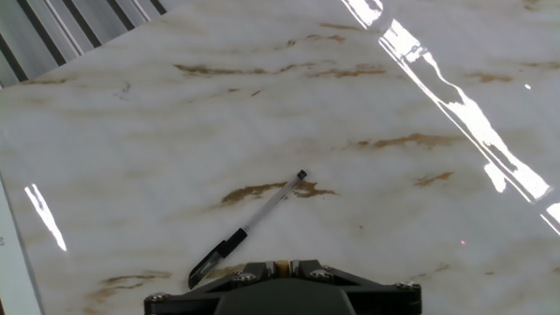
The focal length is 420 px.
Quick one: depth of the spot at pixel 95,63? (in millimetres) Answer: Maybe 445 mm.
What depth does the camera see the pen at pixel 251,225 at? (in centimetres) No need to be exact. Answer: The pen at pixel 251,225 sits about 40 cm away.
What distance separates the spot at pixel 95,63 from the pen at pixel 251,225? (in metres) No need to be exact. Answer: Close to 0.24 m.
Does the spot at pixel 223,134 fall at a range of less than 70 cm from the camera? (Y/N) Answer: Y.
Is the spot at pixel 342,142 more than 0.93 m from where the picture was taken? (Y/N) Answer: N.
